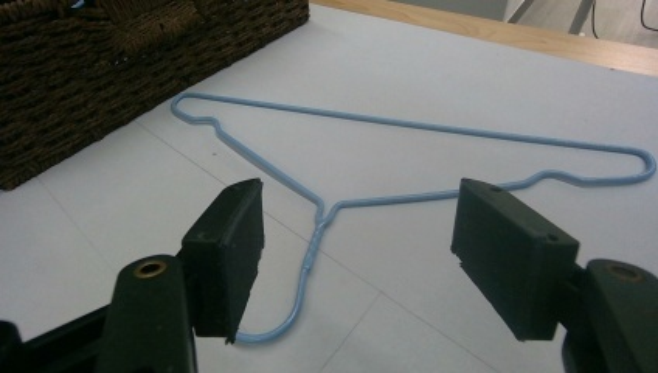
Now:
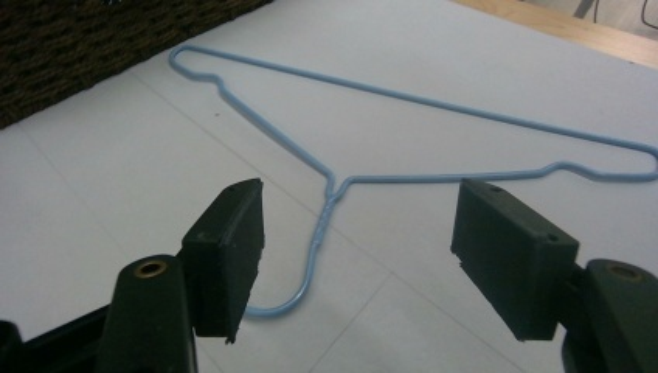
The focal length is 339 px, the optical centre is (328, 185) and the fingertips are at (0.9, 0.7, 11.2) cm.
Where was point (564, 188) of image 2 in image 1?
[550, 196]
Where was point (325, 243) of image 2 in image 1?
[315, 268]
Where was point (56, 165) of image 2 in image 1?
[69, 212]
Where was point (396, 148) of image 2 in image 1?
[383, 171]
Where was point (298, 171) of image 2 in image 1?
[290, 201]
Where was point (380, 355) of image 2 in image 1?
out of view
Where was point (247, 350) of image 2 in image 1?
out of view
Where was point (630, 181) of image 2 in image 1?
[618, 184]
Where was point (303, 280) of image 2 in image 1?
[294, 305]
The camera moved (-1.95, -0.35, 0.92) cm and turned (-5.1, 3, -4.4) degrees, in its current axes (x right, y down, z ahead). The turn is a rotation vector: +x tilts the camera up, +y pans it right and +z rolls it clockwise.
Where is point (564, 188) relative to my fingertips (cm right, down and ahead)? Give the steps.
Same point in image 1: (550, 196)
Lens distortion: small
Corrected for the turn = (550, 196) rotated by (5.1, -3, 4.4) degrees = (525, 182)
Shift in x = 525 - 564 = -39 px
Pixels from centre = 525 - 328 = 197 px
Depth = (focal length · move right - pixels from centre · move ahead) / shift = (339 · (-1.95) - 197 · 0.92) / (-39) = (-661.05 - 181.24) / (-39) = -842.29 / (-39) = 21.6 cm
Right of the camera ≈ 15.2 cm
Down from the camera ≈ 0.2 cm
From the fingertips = (right, down, depth) - fingertips = (15.2, 0.2, 21.6) - (0.9, 0.7, 11.2) = (14.3, -0.5, 10.4) cm
Would the fingertips close on that exact spot? no
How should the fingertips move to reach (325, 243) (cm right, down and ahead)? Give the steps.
Same point in image 1: (315, 268)
Lens distortion: small
Corrected for the turn = (315, 268) rotated by (5.1, -3, 4.4) degrees = (292, 235)
Shift in x = 292 - 325 = -33 px
Pixels from centre = 292 - 328 = -36 px
Depth = (focal length · move right - pixels from centre · move ahead) / shift = (339 · (-1.95) - (-36) · 0.92) / (-33) = (-661.05 - (-33.12)) / (-33) = -627.93 / (-33) = 19.0 cm
Right of the camera = (x - centre x) · depth / focal length = (325 - 328) · 19.0 / 339 = -0.2 cm
Down from the camera = (y - centre y) · depth / focal length = (243 - 185) · 19.0 / 339 = 3.3 cm
From the fingertips = (right, down, depth) - fingertips = (-0.2, 3.3, 19.0) - (0.9, 0.7, 11.2) = (-1.1, 2.6, 7.8) cm
Would the fingertips close on that exact spot? no
